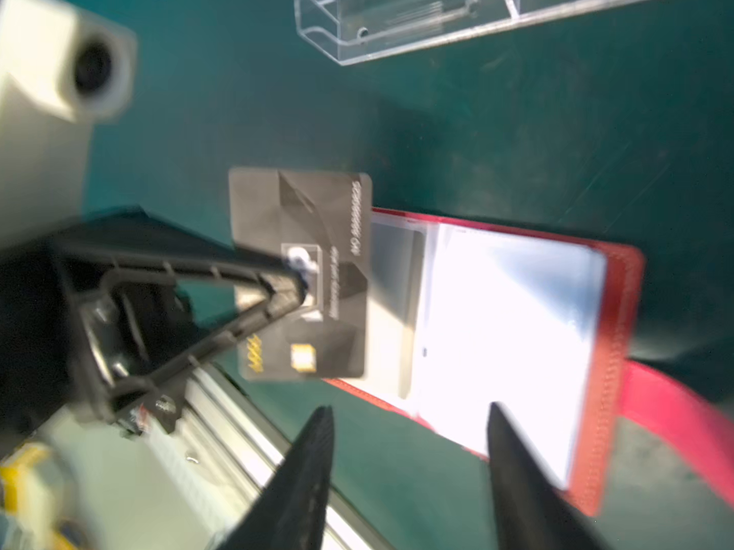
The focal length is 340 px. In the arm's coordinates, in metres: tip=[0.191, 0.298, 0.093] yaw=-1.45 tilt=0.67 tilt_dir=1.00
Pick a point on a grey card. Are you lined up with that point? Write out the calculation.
Grey card: at (299, 215)
Going straight down, the gripper lands at: (481, 349)
Offset right in the picture ~ -0.054 m
Offset up in the picture ~ 0.057 m
Picture right, in the arm's axes = (cos(yaw), sin(yaw)) = (cos(-1.45), sin(-1.45)) = (0.121, -0.993)
Picture up, in the arm's axes = (-sin(yaw), cos(yaw)) = (0.993, 0.121)
Move = offset right * picture right + offset up * picture up = -0.054 * (0.121, -0.993) + 0.057 * (0.993, 0.121) = (0.050, 0.061) m
New position = tip + move = (0.191, 0.298) + (0.050, 0.061) = (0.241, 0.359) m
Distance to move = sqrt(0.050**2 + 0.061**2) = 0.079 m
Lined up (within 0.02 m)? 0.079 >= 0.02, so no
